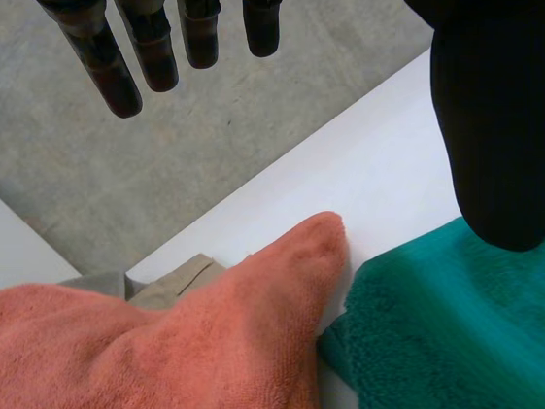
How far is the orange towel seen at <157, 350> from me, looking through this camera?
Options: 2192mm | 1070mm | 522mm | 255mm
255mm
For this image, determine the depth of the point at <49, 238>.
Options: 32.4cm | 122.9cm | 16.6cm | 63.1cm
63.1cm
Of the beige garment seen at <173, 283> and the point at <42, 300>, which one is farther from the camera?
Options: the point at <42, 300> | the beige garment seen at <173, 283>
the beige garment seen at <173, 283>
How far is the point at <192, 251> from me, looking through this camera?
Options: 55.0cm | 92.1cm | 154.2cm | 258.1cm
55.0cm
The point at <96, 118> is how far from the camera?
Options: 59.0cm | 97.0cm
59.0cm
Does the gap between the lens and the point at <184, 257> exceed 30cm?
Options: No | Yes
Yes
